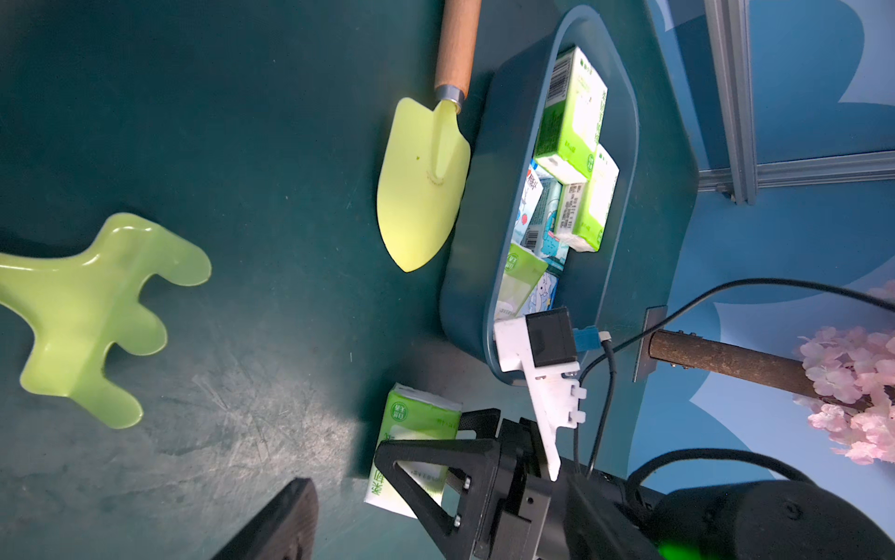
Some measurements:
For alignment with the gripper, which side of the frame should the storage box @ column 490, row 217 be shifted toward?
Left.

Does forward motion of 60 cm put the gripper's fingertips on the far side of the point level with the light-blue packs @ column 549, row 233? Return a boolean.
True

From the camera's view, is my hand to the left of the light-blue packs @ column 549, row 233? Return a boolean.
True

